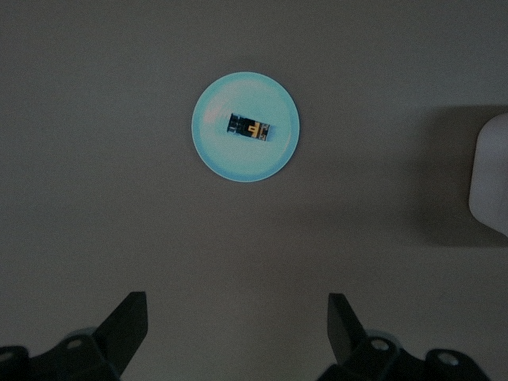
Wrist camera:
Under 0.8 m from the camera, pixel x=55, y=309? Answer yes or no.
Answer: Yes
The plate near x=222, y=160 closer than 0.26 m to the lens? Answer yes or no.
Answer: No
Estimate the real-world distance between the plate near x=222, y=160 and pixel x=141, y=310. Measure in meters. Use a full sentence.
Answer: A string stretched from the plate near x=222, y=160 to pixel x=141, y=310 would measure 0.424 m.
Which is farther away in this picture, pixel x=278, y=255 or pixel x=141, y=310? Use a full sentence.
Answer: Seen from the camera, of pixel x=278, y=255 and pixel x=141, y=310 the further one is pixel x=278, y=255.
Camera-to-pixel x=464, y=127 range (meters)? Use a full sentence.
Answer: The distance from the camera to pixel x=464, y=127 comes out to 0.537 m.
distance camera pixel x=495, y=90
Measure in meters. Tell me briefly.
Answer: The distance from the camera to pixel x=495, y=90 is 0.523 m.
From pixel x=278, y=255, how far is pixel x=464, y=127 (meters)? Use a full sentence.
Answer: The real-world distance between pixel x=278, y=255 and pixel x=464, y=127 is approximately 0.402 m.
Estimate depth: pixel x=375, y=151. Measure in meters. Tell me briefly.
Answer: In camera coordinates, pixel x=375, y=151 has a depth of 0.548 m.
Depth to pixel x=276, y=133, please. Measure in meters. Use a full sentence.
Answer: Relative to the camera, pixel x=276, y=133 sits at a depth of 0.540 m.
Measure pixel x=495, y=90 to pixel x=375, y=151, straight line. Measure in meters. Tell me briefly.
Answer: Going straight from pixel x=495, y=90 to pixel x=375, y=151 covers 0.223 m.
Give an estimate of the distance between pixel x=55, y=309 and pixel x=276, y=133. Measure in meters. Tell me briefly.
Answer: The distance separating pixel x=55, y=309 and pixel x=276, y=133 is roughly 0.569 m.
